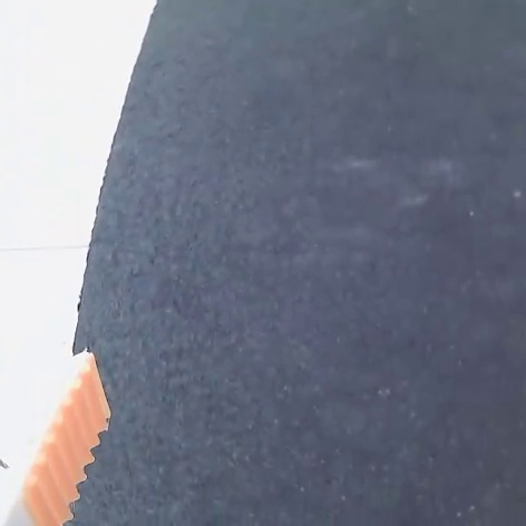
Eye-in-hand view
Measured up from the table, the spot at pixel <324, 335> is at 0 centimeters.
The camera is 35 centimeters above the table.
